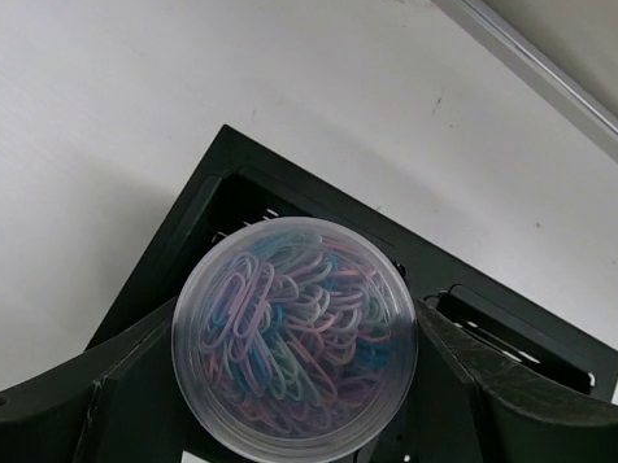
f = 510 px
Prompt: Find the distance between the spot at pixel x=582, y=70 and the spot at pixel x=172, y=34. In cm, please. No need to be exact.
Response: They're about 32 cm apart.

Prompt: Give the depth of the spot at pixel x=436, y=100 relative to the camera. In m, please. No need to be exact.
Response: The spot at pixel x=436, y=100 sits about 0.37 m away.

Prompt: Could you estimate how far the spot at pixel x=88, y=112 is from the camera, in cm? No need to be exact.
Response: 31 cm or so.

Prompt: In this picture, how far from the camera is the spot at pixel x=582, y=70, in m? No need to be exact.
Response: Its depth is about 0.41 m.

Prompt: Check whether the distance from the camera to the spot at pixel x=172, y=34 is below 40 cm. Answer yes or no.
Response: Yes

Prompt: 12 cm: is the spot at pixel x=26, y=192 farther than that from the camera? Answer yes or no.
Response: Yes

